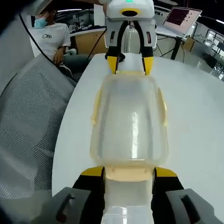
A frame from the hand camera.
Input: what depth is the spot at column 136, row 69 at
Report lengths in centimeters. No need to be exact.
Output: Its depth is about 34 centimeters.
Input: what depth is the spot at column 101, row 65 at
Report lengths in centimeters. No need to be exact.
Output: Its depth is about 37 centimeters.
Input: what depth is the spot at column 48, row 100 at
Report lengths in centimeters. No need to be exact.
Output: Its depth is about 24 centimeters.
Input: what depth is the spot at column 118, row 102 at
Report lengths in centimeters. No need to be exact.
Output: Its depth is about 22 centimeters.
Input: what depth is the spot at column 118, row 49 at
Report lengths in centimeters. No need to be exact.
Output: Its depth is about 17 centimeters.
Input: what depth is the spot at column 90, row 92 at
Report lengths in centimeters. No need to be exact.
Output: Its depth is about 28 centimeters.
